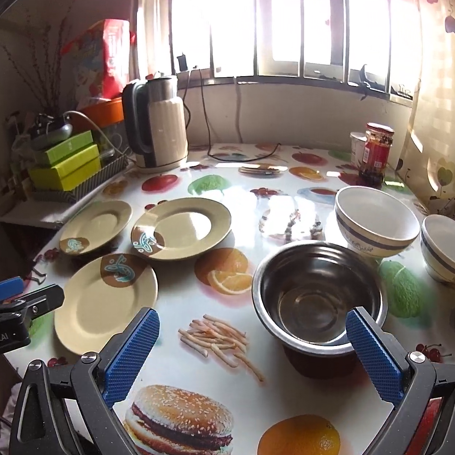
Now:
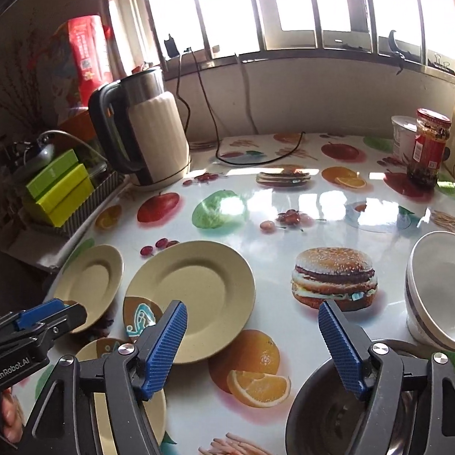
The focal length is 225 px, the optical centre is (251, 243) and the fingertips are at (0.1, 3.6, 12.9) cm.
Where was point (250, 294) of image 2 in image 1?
[229, 224]
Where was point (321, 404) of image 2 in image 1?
[278, 282]
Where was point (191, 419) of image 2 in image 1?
[175, 305]
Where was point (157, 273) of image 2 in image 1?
[159, 215]
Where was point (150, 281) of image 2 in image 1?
[153, 220]
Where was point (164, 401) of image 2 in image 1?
[156, 294]
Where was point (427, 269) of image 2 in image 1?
[353, 204]
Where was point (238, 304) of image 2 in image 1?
[219, 230]
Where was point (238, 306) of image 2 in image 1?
[218, 231]
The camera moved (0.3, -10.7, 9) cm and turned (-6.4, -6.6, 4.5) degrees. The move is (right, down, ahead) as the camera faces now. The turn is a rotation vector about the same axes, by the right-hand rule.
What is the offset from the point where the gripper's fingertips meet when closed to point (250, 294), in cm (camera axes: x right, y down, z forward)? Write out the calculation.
Same point in image 1: (229, 224)
Lens distortion: small
Without the rotation = (229, 224) rotated by (6.4, 6.6, -4.5) degrees = (252, 199)
Parallax in y = 199 - 294 = -95 px
Pixels from centre = 199 - 243 = -44 px
Depth = (focal length × move down - pixels from centre × move ahead) / parallax = (225 × (-10.7) - (-44) × 9) / (-95) = (-2407.5 - (-396)) / (-95) = -2011.5 / (-95) = 21.2 cm
Right of the camera = (x - centre x) × depth / focal length = (250 - 251) × 21.2 / 225 = -0.1 cm
Down from the camera = (y - centre y) × depth / focal length = (294 - 243) × 21.2 / 225 = 4.8 cm
Offset = (right, down, depth) - fingertips = (-0.1, 4.8, 21.2) - (0.1, 3.6, 12.9) = (-0.2, 1.2, 8.3) cm
Between the fingers? no
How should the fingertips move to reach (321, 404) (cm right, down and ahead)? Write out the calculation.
Same point in image 1: (278, 282)
Lens distortion: too large to triangulate
Estimated depth ≈ 12.8 cm
Right of the camera ≈ 5.1 cm
Down from the camera ≈ 11.7 cm
Offset = (right, down, depth) - fingertips = (5.1, 11.7, 12.8) - (0.1, 3.6, 12.9) = (5.0, 8.1, -0.1) cm
Between the fingers? no
